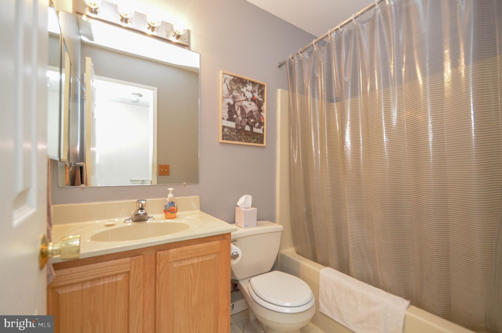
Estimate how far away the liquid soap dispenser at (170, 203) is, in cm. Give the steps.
Edges: (170, 188), (170, 219)
Physical size ≈ 18.5 cm
Size in the image = 219 - 188 = 31 px
Focal length ≈ 210 px
Depth = focal length · physical size / size in the image = 210 · 18.5 / 31 = 125.3 cm
